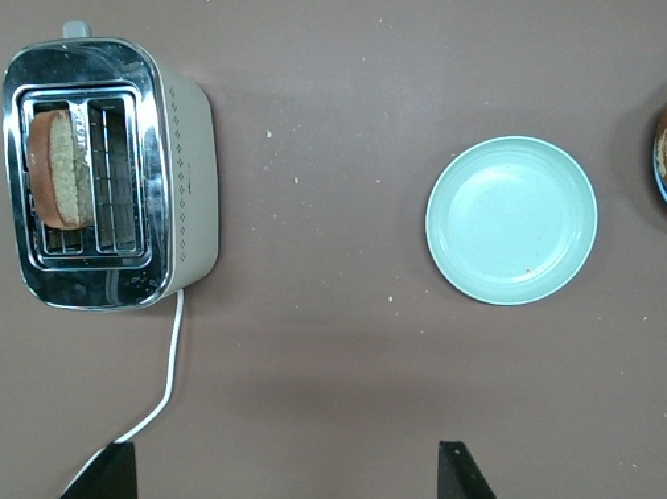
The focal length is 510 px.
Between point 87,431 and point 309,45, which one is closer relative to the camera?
point 309,45

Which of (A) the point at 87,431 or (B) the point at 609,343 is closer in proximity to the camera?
(B) the point at 609,343

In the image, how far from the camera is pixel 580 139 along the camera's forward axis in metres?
0.612

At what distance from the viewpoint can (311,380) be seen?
656 mm

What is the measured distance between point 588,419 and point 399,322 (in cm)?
26.9

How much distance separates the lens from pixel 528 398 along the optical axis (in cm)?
64.6

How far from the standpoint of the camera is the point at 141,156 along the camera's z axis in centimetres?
45.1

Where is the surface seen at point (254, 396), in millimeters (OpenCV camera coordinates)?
(-104, 192, 662)

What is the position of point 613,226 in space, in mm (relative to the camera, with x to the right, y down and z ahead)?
(337, -28, 620)

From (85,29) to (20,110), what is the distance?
11.0 centimetres

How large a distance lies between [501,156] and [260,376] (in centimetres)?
40.3

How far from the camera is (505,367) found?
64.4 centimetres

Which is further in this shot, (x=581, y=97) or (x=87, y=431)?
(x=87, y=431)

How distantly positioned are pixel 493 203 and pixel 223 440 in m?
0.459

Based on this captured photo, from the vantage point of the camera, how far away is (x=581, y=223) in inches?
23.76

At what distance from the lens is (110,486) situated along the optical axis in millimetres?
130

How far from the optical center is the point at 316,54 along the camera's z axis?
61.4 centimetres

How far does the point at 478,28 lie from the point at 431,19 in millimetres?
56

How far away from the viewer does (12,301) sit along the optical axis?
2.176 feet

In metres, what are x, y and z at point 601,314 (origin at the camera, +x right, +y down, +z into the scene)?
(0.329, 0.081, 0.631)

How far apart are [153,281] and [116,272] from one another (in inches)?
1.37
